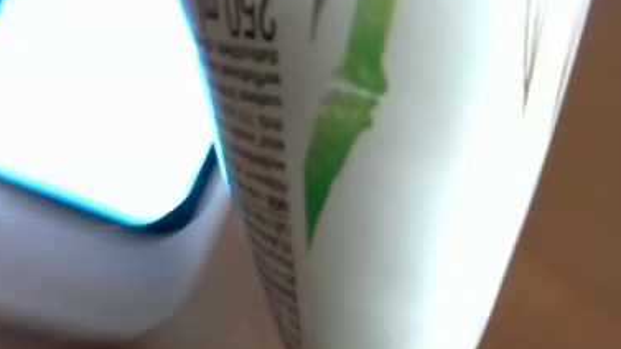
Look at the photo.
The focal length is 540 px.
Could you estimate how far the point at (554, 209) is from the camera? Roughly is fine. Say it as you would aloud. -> Three hundred thirty millimetres
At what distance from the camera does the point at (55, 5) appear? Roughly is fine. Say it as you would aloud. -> One hundred fifty-one millimetres
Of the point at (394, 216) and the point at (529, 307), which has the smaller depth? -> The point at (394, 216)
